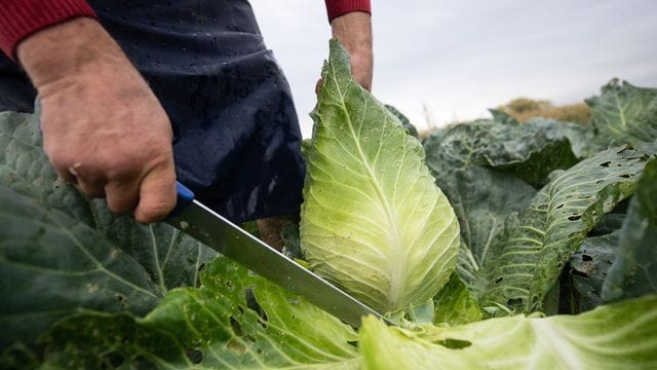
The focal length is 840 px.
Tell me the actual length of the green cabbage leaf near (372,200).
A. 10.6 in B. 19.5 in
A
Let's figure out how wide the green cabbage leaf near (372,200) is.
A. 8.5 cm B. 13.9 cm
B
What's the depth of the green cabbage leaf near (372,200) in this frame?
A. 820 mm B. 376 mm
A
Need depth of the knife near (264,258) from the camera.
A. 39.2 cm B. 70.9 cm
B
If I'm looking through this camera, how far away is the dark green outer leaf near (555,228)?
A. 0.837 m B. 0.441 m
A
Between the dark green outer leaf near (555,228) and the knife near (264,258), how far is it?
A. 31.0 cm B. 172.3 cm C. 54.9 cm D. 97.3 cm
A
